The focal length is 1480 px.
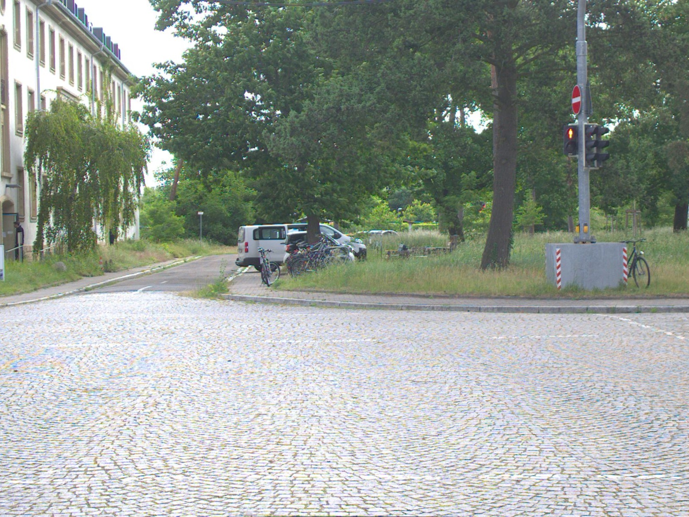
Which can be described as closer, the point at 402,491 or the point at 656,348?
the point at 402,491

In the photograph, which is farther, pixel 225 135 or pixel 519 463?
pixel 225 135

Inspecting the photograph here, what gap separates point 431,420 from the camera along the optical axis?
11.5 meters

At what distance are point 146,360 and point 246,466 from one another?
8132mm

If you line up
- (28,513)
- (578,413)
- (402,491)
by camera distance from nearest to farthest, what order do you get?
(28,513) < (402,491) < (578,413)

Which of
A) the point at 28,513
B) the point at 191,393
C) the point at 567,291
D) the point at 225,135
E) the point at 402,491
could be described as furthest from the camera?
the point at 225,135

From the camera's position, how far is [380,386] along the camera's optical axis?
1429 cm

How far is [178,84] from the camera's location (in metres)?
49.4

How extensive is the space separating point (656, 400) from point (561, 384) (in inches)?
57.2

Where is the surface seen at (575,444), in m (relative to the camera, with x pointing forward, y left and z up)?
(10.37, -1.62, -1.30)

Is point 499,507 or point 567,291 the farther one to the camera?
point 567,291

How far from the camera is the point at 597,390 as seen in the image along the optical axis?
13674mm

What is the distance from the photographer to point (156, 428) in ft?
36.6

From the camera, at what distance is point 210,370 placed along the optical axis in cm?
1587

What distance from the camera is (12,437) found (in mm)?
11008

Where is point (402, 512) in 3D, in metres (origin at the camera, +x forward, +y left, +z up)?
(7.89, -0.31, -1.35)

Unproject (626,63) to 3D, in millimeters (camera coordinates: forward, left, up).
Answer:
(32054, -6120, 4199)

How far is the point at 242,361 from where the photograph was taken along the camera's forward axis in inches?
663

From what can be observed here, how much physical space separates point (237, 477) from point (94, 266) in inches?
1770

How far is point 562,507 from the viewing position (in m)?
8.11

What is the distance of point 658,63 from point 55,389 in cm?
2119

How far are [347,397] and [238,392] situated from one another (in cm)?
105

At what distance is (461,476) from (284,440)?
1.76 m
